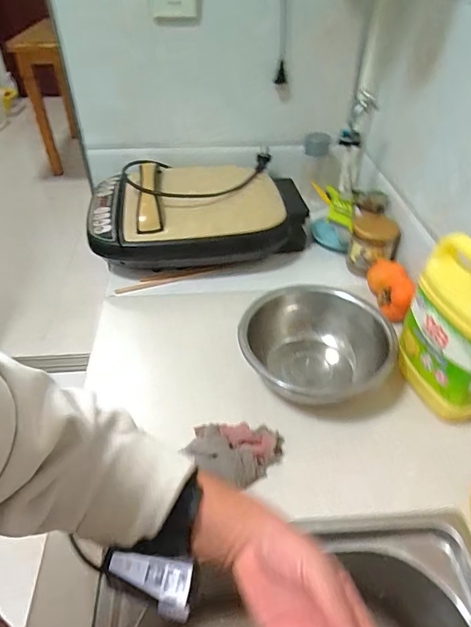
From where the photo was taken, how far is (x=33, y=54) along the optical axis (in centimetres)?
230.9

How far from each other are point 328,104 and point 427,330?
59.5cm

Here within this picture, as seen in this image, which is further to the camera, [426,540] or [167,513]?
[426,540]

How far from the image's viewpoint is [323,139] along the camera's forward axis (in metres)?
0.937

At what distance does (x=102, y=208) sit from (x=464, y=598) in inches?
31.95

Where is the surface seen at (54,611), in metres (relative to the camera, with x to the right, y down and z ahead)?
(-0.184, 0.303, 0.442)

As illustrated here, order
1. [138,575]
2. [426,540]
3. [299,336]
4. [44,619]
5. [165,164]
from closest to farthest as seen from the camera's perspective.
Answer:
[138,575] → [44,619] → [426,540] → [299,336] → [165,164]

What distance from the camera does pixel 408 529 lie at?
49.6 centimetres

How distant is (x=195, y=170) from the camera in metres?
0.988

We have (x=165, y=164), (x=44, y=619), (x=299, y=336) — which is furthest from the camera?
(x=165, y=164)

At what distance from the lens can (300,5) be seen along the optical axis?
81.4 cm

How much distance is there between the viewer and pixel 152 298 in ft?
2.613

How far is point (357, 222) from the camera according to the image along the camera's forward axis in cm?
84.6

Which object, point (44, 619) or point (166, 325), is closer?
point (44, 619)

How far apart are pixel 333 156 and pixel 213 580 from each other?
2.625ft

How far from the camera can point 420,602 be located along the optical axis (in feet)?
1.577

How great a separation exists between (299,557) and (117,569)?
132 mm

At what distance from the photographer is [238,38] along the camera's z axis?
85.9 cm

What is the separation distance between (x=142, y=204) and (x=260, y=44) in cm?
41.7

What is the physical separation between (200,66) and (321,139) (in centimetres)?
29.4

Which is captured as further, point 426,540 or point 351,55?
point 351,55

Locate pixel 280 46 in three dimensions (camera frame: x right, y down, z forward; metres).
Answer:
(0.091, -0.539, 0.878)

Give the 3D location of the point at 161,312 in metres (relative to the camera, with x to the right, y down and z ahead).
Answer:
(-0.133, -0.003, 0.781)
